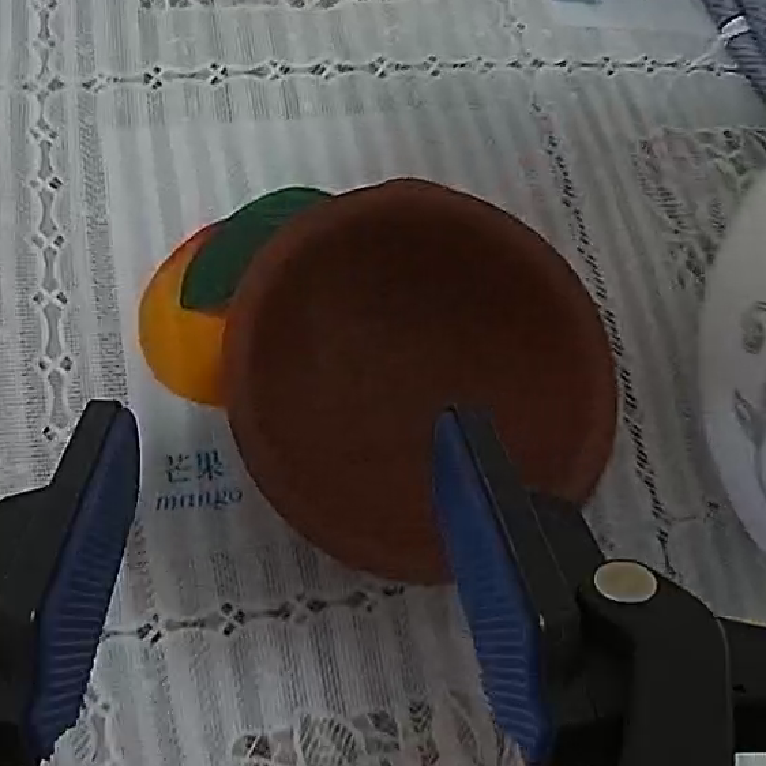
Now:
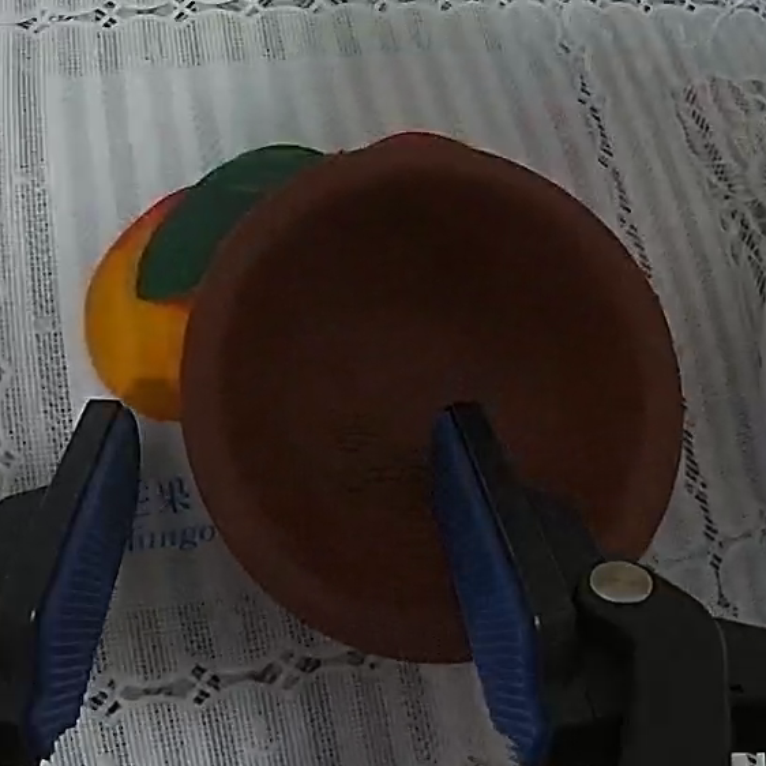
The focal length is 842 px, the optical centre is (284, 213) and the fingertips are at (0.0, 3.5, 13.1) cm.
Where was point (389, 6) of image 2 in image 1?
[387, 73]
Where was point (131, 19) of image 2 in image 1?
[174, 82]
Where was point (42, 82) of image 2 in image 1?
[102, 133]
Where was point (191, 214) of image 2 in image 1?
[224, 242]
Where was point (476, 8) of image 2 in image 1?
[461, 74]
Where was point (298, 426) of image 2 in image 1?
[311, 406]
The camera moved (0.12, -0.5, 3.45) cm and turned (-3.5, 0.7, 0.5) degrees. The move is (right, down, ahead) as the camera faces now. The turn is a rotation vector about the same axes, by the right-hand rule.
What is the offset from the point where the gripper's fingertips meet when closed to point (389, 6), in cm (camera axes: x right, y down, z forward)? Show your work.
Match in image 1: (387, 73)
Lens distortion: small
Corrected for the turn = (387, 73) rotated by (3.5, -0.7, -0.5) degrees = (376, 19)
Shift in x = 376 − 389 = -13 px
Pixels from centre = 376 − 284 = 92 px
Depth = (focal length × move right − pixels from centre × move ahead) / shift = (842 × 0.12 − 92 × 3.45) / (-13) = (101.04 − 317.4) / (-13) = -216.36 / (-13) = 16.6 cm
Right of the camera = (x − centre x) × depth / focal length = (389 − 284) × 16.6 / 842 = 2.1 cm
Down from the camera = (y − centre y) × depth / focal length = (6 − 213) × 16.6 / 842 = -4.1 cm
From the fingertips = (right, down, depth) − fingertips = (2.1, -4.1, 16.6) − (0.0, 3.5, 13.1) = (2.1, -7.6, 3.5) cm
Between the fingers? no
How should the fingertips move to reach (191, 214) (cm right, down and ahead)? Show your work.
Match in image 1: (224, 242)
Lens distortion: small
Corrected for the turn = (224, 242) rotated by (3.5, -0.7, -0.5) degrees = (214, 191)
Shift in x = 214 − 191 = 23 px
Pixels from centre = 214 − 284 = -70 px
Depth = (focal length × move right − pixels from centre × move ahead) / shift = (842 × 0.12 − (-70) × 3.45) / 23 = (101.04 − (-241.5)) / 23 = 342.54 / 23 = 14.9 cm
Right of the camera = (x − centre x) × depth / focal length = (191 − 284) × 14.9 / 842 = -1.6 cm
Down from the camera = (y − centre y) × depth / focal length = (214 − 213) × 14.9 / 842 = 0.0 cm
From the fingertips = (right, down, depth) − fingertips = (-1.6, 0.0, 14.9) − (0.0, 3.5, 13.1) = (-1.6, -3.5, 1.8) cm
Between the fingers? no
